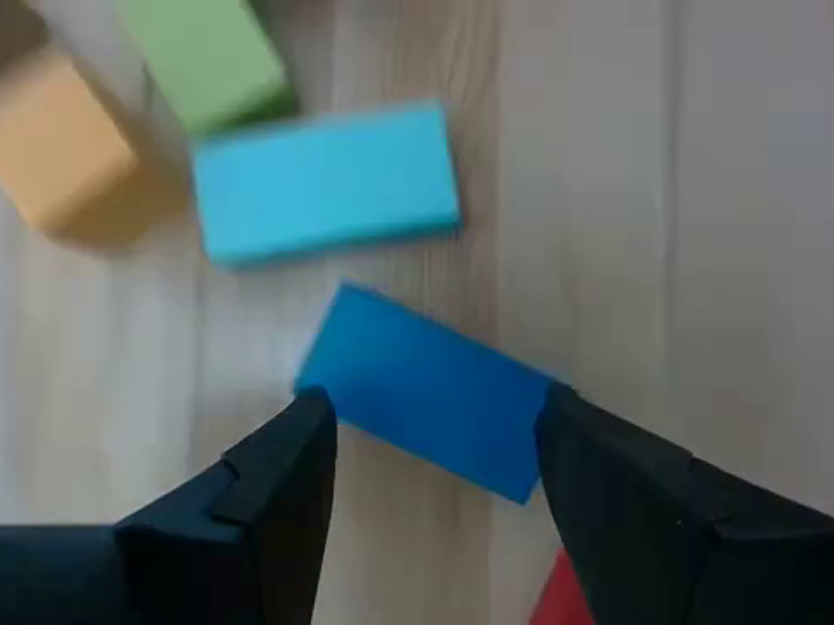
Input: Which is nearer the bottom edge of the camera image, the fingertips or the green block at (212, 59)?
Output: The fingertips
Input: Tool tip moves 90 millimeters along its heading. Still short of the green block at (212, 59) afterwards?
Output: No
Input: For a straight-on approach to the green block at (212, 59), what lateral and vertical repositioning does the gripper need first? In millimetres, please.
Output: Left 49 millimeters, then up 67 millimeters
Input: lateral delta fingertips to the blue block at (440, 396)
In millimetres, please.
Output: Right 3 millimeters
